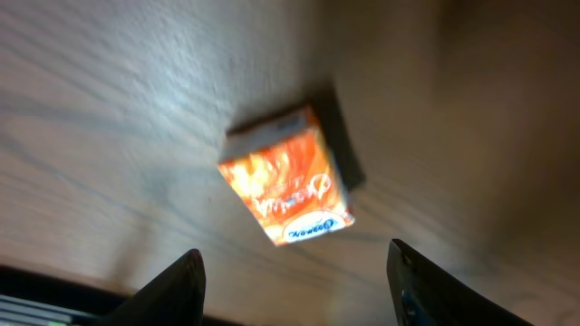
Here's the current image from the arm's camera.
> Which is nearer to us in this shot, the surface at x=485, y=195 or the surface at x=278, y=111?
Going with the surface at x=278, y=111.
> Depth of the surface at x=45, y=190 from the viewer?
I'd say 18.8 cm.
> I want to know how far the surface at x=203, y=70 is from the surface at x=313, y=257.
Roughly 16.4 cm.
> What's the camera depth reading for the surface at x=313, y=257?
It's roughly 23.3 cm from the lens.
> Please tell me the depth of the surface at x=430, y=30 as seen from the camera.
The depth is 12.7 cm.
> Between the surface at x=45, y=190 and the surface at x=485, y=195, what's the distance?
Best guess: 28.5 cm.
> Determine whether the surface at x=203, y=70 is located at a distance greater than 20 cm from the camera. (yes/no)
no
> Estimate the camera's range to the surface at x=195, y=224.
Looks like 20.8 cm.
